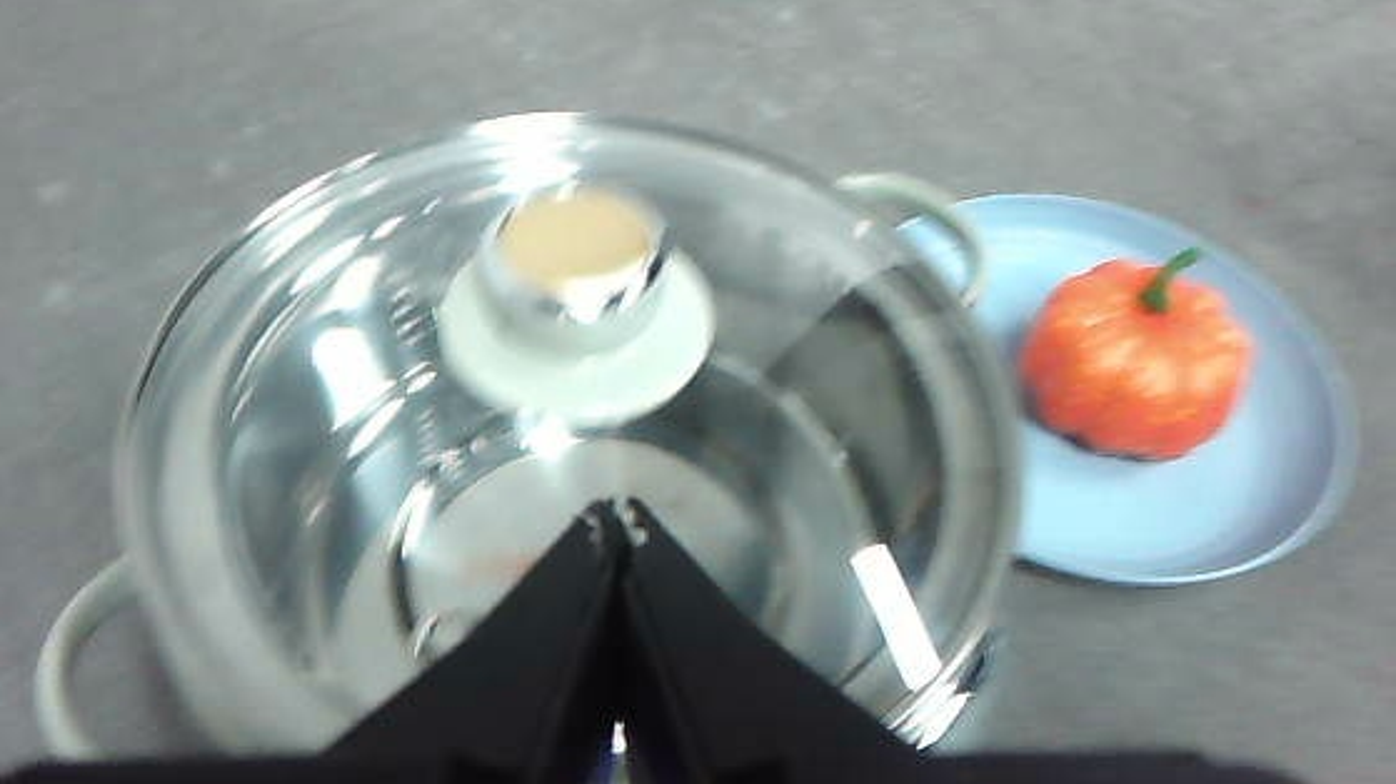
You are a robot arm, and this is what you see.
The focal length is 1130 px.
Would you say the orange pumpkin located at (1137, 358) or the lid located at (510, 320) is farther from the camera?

Checking the orange pumpkin located at (1137, 358) against the lid located at (510, 320), the farther from the camera turns out to be the orange pumpkin.

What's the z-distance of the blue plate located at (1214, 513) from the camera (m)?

The blue plate located at (1214, 513) is at a depth of 0.447 metres.

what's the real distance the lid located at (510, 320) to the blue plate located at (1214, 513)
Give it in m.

The blue plate located at (1214, 513) lies at a distance from the lid located at (510, 320) of about 0.317 metres.

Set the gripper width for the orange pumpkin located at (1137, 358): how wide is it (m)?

In reality, the orange pumpkin located at (1137, 358) is 0.082 metres wide.

